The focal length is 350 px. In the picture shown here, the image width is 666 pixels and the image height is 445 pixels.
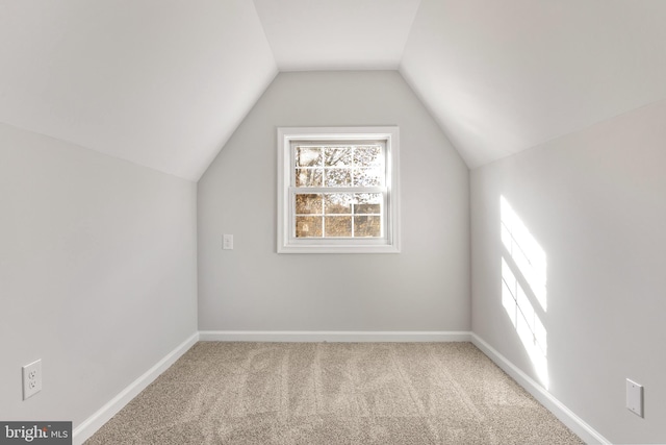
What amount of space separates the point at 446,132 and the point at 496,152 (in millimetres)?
607

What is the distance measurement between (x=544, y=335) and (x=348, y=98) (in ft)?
7.36

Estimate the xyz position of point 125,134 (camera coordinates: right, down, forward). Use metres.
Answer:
(-1.08, -0.46, 1.83)

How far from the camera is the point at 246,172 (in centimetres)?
302

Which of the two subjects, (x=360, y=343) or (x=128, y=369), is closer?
(x=128, y=369)

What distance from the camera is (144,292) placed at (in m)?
2.18

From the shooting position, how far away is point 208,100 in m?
2.34

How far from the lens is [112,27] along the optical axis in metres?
1.36

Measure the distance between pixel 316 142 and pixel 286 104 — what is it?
413mm

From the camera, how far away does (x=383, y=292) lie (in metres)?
2.99

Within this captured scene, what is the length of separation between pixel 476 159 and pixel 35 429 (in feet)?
9.84

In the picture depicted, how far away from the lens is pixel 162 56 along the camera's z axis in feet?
5.58

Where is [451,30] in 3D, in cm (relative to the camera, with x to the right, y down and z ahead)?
(68, -110, 201)

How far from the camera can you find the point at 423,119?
9.81ft

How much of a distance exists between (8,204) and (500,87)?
2.30m

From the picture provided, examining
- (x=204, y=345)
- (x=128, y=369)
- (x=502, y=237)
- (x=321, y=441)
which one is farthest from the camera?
(x=204, y=345)

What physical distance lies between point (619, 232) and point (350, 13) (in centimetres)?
189

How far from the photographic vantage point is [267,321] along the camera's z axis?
9.85 ft

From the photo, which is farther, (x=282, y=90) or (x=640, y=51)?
(x=282, y=90)

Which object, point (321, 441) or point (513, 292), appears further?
point (513, 292)

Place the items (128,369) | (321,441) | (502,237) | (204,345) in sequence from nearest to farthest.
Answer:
1. (321,441)
2. (128,369)
3. (502,237)
4. (204,345)

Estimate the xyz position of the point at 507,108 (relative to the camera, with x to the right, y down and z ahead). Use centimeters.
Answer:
(100, -65, 201)

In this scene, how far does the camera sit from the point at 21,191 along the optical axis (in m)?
1.31
